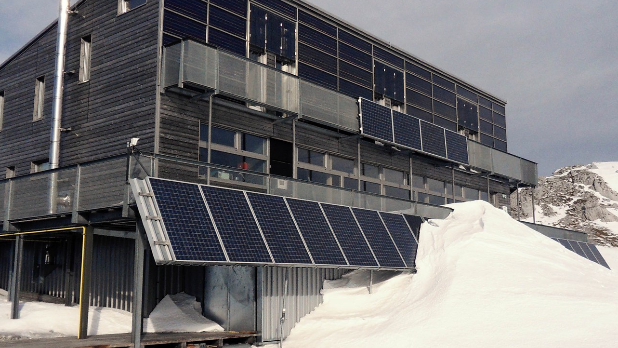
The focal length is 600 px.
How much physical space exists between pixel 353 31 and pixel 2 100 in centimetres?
1580

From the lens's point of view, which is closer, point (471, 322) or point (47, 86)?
point (471, 322)

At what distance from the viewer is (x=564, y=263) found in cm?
2010

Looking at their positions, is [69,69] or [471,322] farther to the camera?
[69,69]

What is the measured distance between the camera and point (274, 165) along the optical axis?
22133 millimetres

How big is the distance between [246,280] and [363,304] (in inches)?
147

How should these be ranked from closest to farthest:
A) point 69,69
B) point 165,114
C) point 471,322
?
point 471,322 → point 165,114 → point 69,69

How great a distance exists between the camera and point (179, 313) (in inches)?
743

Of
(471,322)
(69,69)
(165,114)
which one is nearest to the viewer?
(471,322)

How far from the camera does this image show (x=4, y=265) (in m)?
24.6

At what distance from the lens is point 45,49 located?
25.0 meters

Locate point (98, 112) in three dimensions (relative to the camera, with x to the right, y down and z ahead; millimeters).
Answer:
(-7311, -2158, 21256)

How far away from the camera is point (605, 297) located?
16.8 m

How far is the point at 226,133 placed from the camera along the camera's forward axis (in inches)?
824

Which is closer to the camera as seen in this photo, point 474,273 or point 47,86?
point 474,273

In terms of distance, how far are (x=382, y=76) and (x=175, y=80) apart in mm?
12465

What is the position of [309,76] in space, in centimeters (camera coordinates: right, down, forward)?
(4, -398, 2470)

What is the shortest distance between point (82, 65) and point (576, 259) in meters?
19.2

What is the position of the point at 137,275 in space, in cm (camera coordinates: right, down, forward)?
(-418, 247, 1484)

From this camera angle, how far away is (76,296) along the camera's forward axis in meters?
21.1

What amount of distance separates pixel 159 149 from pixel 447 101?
18785 millimetres

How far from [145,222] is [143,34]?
8.63 metres

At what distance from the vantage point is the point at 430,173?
29.8 m
